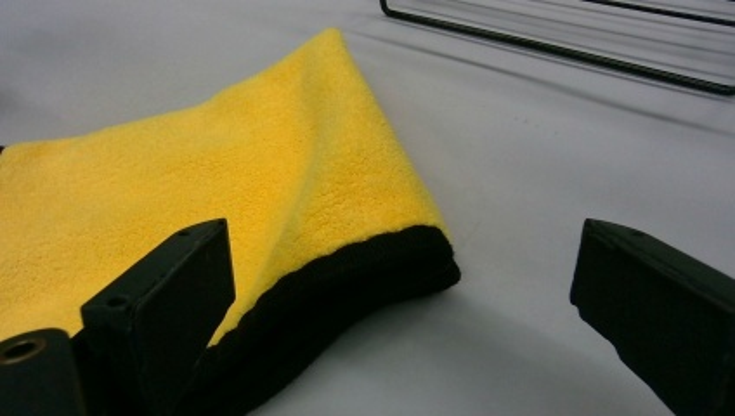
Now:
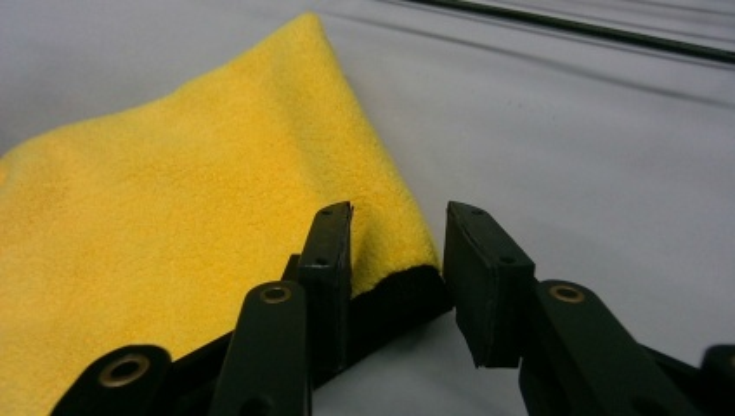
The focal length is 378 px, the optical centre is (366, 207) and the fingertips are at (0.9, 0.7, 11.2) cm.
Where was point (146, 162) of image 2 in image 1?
[190, 157]
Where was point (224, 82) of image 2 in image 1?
[257, 89]
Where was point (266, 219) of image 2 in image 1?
[294, 205]
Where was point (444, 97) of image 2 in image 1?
[458, 111]
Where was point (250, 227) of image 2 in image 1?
[279, 214]
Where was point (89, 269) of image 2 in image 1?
[133, 247]
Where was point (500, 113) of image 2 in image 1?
[508, 127]
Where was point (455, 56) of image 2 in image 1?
[469, 76]
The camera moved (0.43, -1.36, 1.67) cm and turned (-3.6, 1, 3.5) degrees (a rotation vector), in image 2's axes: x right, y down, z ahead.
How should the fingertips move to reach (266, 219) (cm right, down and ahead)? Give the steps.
In image 1: (294, 205)
Lens distortion: small
Corrected for the turn = (294, 205) rotated by (3.6, -1, -3.5) degrees = (286, 186)
Disparity in y = 186 − 219 = -33 px
Pixels from centre = 186 − 207 = -21 px
Depth = (focal length × move down − pixels from centre × move ahead) ÷ disparity = (378 × (-1.36) − (-21) × 1.67) ÷ (-33) = (-514.08 − (-35.07)) ÷ (-33) = -479.01 ÷ (-33) = 14.5 cm
Right of the camera = (x − centre x) × depth ÷ focal length = (266 − 366) × 14.5 ÷ 378 = -3.8 cm
Down from the camera = (y − centre y) × depth ÷ focal length = (219 − 207) × 14.5 ÷ 378 = 0.5 cm
From the fingertips = (right, down, depth) − fingertips = (-3.8, 0.5, 14.5) − (0.9, 0.7, 11.2) = (-4.7, -0.2, 3.3) cm
Between the fingers? no
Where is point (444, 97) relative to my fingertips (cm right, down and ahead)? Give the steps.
In image 1: (458, 111)
Lens distortion: small
Corrected for the turn = (458, 111) rotated by (3.6, -1, -3.5) degrees = (446, 80)
Disparity in y = 80 − 97 = -17 px
Pixels from centre = 80 − 207 = -127 px
Depth = (focal length × move down − pixels from centre × move ahead) ÷ disparity = (378 × (-1.36) − (-127) × 1.67) ÷ (-17) = (-514.08 − (-212.09)) ÷ (-17) = -301.99 ÷ (-17) = 17.8 cm
Right of the camera = (x − centre x) × depth ÷ focal length = (444 − 366) × 17.8 ÷ 378 = 3.7 cm
Down from the camera = (y − centre y) × depth ÷ focal length = (97 − 207) × 17.8 ÷ 378 = -5.2 cm
From the fingertips = (right, down, depth) − fingertips = (3.7, -5.2, 17.8) − (0.9, 0.7, 11.2) = (2.8, -5.9, 6.6) cm
Between the fingers? no
